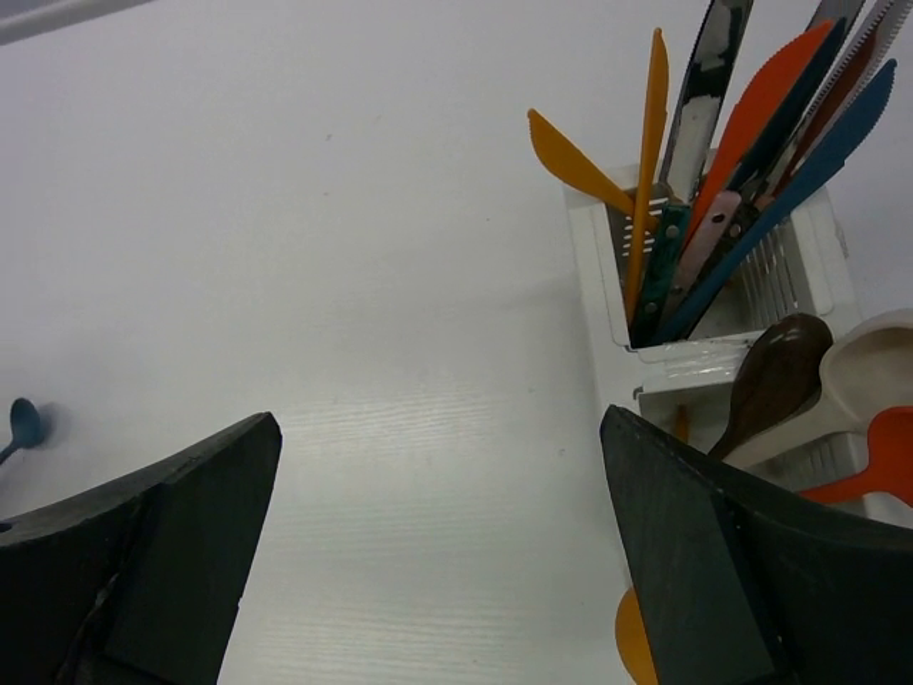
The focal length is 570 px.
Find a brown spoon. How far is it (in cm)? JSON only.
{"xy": [778, 374], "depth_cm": 21.5}
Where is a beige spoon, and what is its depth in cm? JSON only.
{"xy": [873, 364], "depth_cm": 19.4}
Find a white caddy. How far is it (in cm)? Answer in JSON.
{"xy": [806, 250], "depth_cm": 22.8}
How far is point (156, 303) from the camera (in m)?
0.462
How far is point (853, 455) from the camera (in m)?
0.209
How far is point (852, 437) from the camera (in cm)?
20.9
